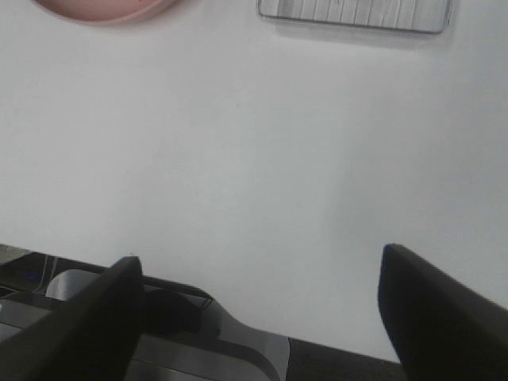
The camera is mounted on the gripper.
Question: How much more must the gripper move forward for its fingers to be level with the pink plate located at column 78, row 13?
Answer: That'd be 281 mm.

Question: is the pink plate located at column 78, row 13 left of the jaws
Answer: Yes

